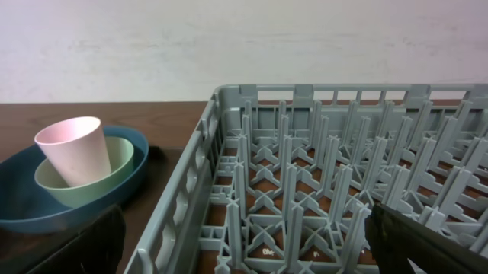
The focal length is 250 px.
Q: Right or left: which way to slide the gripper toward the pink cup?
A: left
